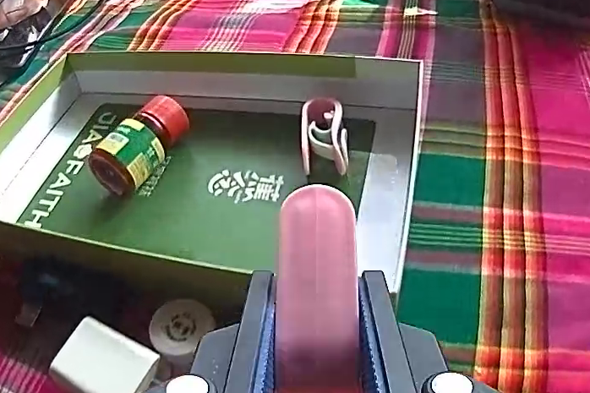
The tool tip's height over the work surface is 8 cm.
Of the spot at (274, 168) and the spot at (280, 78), the spot at (274, 168) is lower.
